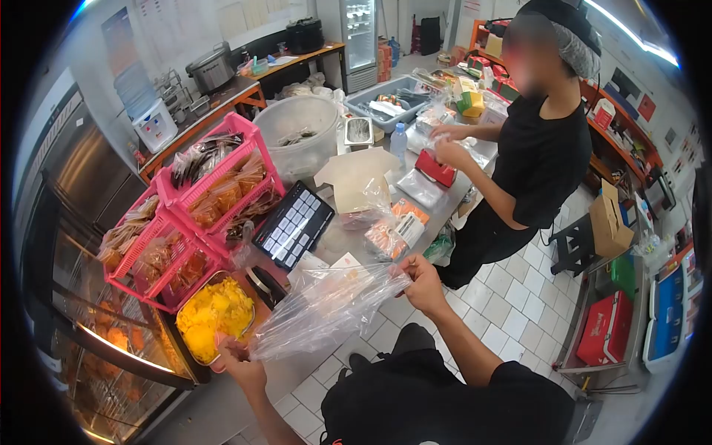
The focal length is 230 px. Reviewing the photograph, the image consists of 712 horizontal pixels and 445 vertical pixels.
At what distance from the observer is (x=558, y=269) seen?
1390 millimetres

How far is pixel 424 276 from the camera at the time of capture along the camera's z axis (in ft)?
1.277

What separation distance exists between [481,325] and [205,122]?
2.476m

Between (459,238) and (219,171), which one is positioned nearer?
(219,171)

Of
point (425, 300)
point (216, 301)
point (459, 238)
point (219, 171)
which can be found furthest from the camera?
point (459, 238)

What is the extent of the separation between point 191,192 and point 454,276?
1300 mm

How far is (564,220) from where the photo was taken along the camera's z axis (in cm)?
173.4

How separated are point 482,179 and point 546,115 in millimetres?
263

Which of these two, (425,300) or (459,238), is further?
(459,238)

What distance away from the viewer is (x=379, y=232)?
0.644m

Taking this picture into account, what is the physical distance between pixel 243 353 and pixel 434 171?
0.815 metres

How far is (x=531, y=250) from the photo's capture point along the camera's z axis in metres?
1.537

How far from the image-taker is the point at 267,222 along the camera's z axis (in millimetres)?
628

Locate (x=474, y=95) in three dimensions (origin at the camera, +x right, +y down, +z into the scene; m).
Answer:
(0.621, -0.675, 1.017)

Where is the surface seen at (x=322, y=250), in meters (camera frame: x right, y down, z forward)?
(-0.122, 0.104, 0.705)

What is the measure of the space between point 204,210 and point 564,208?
2.933 metres

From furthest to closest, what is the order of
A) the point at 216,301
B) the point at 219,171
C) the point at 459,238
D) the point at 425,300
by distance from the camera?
the point at 459,238, the point at 216,301, the point at 219,171, the point at 425,300

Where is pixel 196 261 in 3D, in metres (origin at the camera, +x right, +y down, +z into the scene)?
(-0.568, 0.151, 0.627)

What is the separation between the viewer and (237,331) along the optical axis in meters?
0.504

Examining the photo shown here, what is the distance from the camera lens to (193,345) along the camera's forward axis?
0.465 metres

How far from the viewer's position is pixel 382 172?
0.759 m

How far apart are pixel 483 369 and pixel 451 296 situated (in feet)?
3.855
